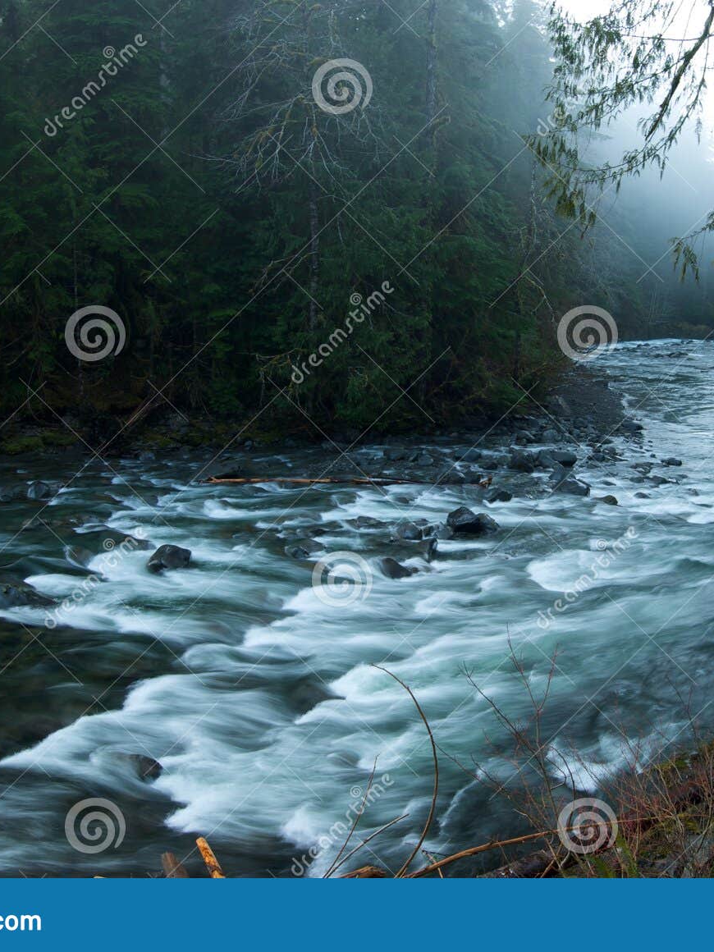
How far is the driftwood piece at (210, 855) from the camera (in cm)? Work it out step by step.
Opposite edges: (198, 837), (219, 878)
Physical span ≈ 21.9 cm
Apparent span = sqrt((219 - 198)^2 + (878 - 837)^2) = 46 px
Focal length ≈ 880 px
Distance = focal length * physical span / apparent span = 880 * 21.9 / 46 = 419.0 cm
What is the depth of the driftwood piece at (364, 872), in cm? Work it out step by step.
Opposite edges: (341, 875), (388, 875)
Physical span ≈ 22.2 cm
Apparent span = 388 - 341 = 47 px
Distance = focal length * physical span / apparent span = 880 * 22.2 / 47 = 415.7 cm
